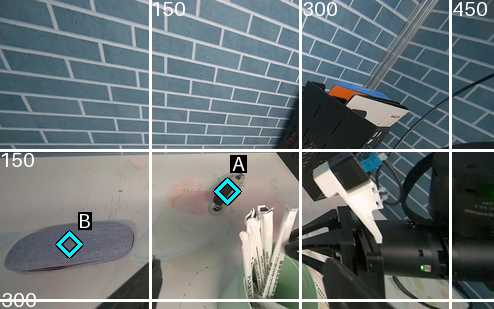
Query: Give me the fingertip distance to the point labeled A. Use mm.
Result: 334 millimetres.
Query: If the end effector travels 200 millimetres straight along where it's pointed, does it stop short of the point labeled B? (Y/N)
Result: N.
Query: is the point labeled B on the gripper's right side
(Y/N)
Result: N.
